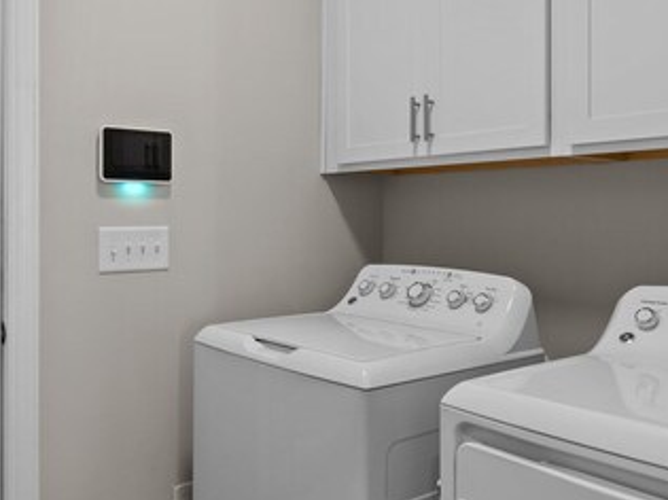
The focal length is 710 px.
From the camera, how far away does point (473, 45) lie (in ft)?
6.18

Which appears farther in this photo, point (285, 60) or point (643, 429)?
point (285, 60)

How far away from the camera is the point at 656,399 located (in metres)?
1.23

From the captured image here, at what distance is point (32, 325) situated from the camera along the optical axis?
1.75 meters

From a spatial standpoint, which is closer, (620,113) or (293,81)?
(620,113)

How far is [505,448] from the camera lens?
4.21 feet

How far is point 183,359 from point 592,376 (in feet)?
3.79

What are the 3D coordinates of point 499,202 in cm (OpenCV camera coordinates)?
(50, -15, 224)

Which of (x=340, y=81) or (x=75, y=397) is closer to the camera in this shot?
(x=75, y=397)

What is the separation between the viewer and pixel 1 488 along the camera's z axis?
175 cm

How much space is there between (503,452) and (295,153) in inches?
51.4

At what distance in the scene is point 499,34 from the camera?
183 centimetres

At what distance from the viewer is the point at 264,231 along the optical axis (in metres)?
2.24

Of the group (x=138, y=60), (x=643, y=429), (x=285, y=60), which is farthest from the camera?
(x=285, y=60)

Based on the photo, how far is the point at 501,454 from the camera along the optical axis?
1.26 metres

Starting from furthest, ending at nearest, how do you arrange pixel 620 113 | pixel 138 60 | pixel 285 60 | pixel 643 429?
pixel 285 60, pixel 138 60, pixel 620 113, pixel 643 429

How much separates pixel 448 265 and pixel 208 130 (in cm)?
90

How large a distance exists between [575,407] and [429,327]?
736mm

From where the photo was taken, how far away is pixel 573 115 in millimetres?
1700

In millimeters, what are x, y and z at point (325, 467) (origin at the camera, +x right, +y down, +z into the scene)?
(-23, 452, 1530)

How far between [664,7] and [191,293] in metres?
1.41

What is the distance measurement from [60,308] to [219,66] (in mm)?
850

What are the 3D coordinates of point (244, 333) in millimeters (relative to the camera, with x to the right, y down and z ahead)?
(-232, 210, 1812)
